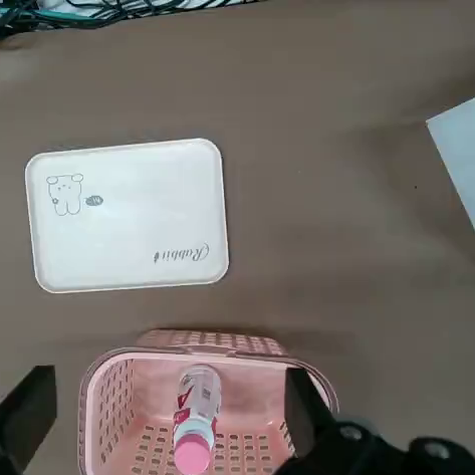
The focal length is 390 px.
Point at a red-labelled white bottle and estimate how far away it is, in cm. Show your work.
Position in the image: (196, 418)
Endpoints: (173, 416), (215, 423)
Span in the image = √((215 − 173)² + (423 − 416)²) = 43 px
Actual span ≈ 5.1 cm
Depth = focal length × actual span / span in the image = 390 × 5.1 / 43 = 46.3 cm
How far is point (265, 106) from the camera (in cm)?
58.8
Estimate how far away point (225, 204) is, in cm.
60.2
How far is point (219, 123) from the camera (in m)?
0.59
